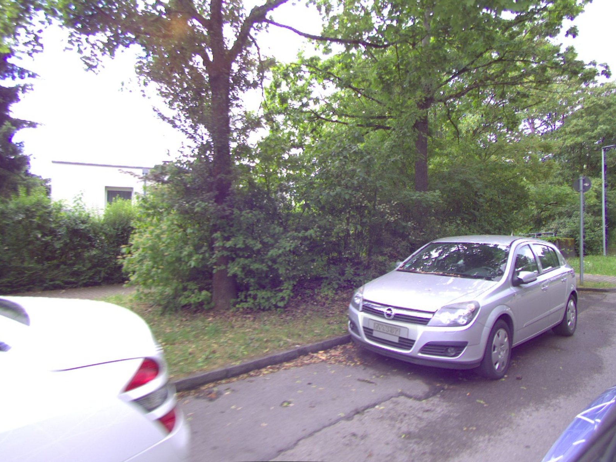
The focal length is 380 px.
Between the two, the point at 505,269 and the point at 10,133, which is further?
the point at 10,133

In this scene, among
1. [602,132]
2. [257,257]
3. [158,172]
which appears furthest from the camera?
[602,132]

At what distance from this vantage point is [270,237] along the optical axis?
6.68m

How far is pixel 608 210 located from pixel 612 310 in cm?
1855

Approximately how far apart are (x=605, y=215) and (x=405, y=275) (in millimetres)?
23484

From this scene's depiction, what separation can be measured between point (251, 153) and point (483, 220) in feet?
26.9

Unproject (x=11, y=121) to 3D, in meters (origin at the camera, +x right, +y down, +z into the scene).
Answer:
(-8.18, -2.92, 9.98)

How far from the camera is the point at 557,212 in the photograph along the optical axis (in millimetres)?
25209

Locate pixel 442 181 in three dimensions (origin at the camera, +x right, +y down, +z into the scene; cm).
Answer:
(388, -137, 1137)

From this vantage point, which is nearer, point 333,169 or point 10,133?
point 333,169

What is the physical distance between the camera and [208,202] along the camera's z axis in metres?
5.58

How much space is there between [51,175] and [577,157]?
104ft

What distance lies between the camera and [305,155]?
8.16 meters

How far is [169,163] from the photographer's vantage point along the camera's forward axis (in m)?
5.91

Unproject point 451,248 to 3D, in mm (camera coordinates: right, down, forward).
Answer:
(2247, 263, 6206)

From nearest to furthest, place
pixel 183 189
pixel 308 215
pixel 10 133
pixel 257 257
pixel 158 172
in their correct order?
pixel 158 172 → pixel 183 189 → pixel 257 257 → pixel 308 215 → pixel 10 133

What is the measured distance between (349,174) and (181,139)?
304 cm

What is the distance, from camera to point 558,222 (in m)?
24.5

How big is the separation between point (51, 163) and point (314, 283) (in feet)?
45.8

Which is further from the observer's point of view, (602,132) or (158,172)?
(602,132)

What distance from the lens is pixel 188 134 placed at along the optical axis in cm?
623

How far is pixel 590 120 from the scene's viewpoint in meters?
23.4

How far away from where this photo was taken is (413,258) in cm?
565
